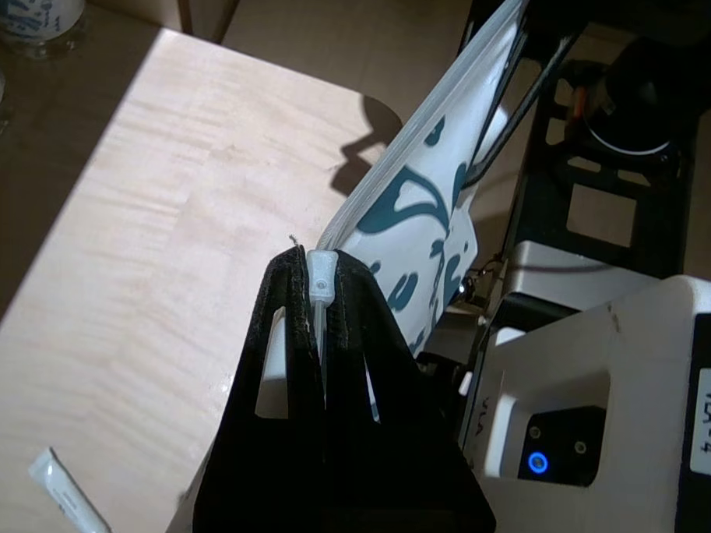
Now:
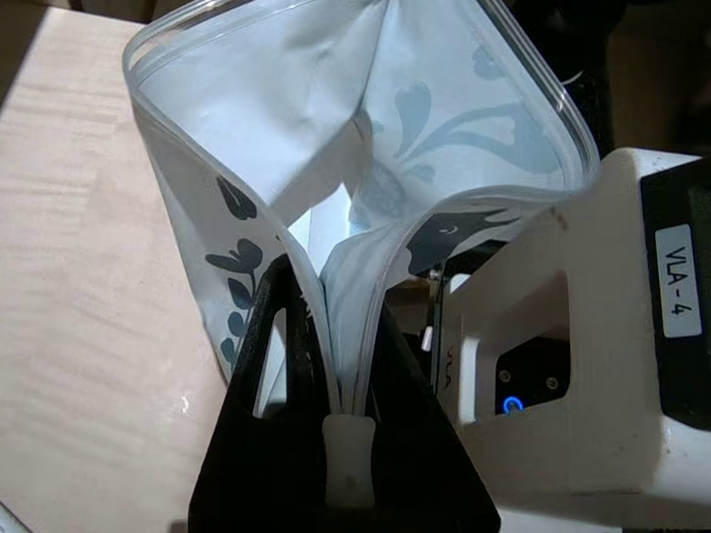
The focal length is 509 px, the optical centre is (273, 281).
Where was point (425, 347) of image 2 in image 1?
[462, 391]
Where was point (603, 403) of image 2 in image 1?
[622, 508]
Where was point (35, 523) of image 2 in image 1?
[101, 504]
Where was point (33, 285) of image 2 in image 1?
[120, 293]
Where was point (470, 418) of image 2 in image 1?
[495, 472]
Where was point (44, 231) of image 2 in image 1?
[136, 244]
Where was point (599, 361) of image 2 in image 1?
[625, 469]
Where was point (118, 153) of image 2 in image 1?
[209, 180]
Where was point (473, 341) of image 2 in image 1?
[510, 399]
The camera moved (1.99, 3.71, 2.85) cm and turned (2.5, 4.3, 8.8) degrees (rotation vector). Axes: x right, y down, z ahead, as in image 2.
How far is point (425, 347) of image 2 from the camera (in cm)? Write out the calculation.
Match in image 1: (462, 391)
Lens distortion: small
With the camera's turn undone = (462, 391) rotated by (-2.5, -4.3, -8.8) degrees = (437, 384)
Shift in y = 384 - 347 = 37 px
Pixels from centre = 384 - 281 = 103 px
Depth = (focal length * move down - pixels from centre * move ahead) / shift = (509 * 3.71 - 103 * 2.85) / 37 = (1888.39 - 293.55) / 37 = 1594.84 / 37 = 43.1 cm
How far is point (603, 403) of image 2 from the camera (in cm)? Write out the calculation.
Match in image 1: (622, 508)
Lens distortion: small
With the camera's turn undone = (622, 508) rotated by (-2.5, -4.3, -8.8) degrees = (605, 471)
Shift in y = 471 - 403 = 68 px
Pixels from centre = 471 - 281 = 190 px
Depth = (focal length * move down - pixels from centre * move ahead) / shift = (509 * 3.71 - 190 * 2.85) / 68 = (1888.39 - 541.5) / 68 = 1346.89 / 68 = 19.8 cm
